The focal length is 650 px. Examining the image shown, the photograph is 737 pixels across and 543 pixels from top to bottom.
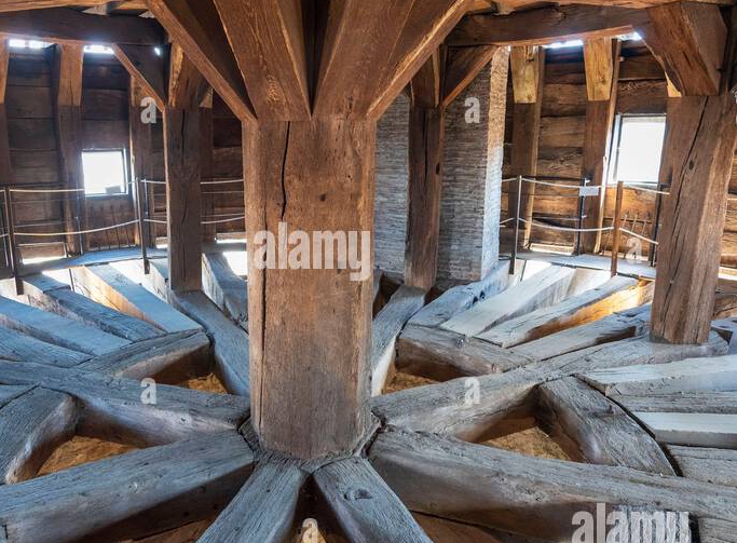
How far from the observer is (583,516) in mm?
2716

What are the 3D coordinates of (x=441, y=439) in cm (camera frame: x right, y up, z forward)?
(36, -86, 330)

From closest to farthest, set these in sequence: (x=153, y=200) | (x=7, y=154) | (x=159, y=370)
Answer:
(x=159, y=370)
(x=7, y=154)
(x=153, y=200)

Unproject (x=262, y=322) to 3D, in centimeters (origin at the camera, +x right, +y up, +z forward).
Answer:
(-51, -24, 304)

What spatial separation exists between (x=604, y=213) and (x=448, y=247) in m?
4.39

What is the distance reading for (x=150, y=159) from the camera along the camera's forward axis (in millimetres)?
10090

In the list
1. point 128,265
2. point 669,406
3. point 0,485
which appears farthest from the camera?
point 128,265

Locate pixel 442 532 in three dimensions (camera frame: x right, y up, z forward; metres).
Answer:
(0.43, -1.57, 3.88)

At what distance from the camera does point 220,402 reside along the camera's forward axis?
3.60 m

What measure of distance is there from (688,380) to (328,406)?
94.5 inches

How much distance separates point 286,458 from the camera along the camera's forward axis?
3024 millimetres

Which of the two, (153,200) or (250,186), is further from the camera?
(153,200)

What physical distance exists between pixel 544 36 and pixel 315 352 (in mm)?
3912

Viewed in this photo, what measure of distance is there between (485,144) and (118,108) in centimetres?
630

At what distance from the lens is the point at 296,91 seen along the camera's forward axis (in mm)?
2579

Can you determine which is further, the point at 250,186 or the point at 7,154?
the point at 7,154

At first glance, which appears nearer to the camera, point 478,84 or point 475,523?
point 475,523

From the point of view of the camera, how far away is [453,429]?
3700 mm

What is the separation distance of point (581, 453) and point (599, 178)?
6573 millimetres

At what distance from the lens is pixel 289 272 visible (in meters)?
2.90

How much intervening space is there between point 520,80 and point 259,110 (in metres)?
7.95

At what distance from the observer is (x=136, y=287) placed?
20.0 ft

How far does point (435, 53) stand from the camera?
5.94 metres
